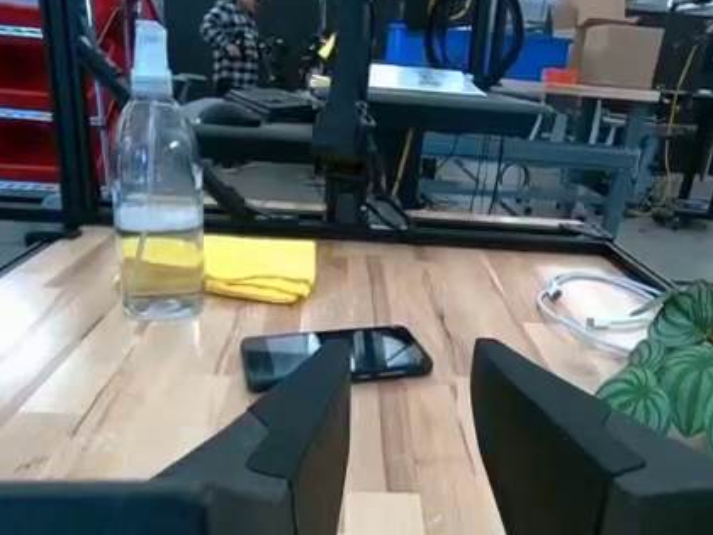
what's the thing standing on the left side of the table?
a clear spray bottle
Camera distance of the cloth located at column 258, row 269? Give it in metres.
0.613
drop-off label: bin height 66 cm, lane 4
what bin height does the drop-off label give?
the label gives a bin height of 66 cm.
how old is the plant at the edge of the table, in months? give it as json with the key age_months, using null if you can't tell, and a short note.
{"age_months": null, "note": "can't tell the plant's age from a photo"}
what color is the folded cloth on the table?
yellow
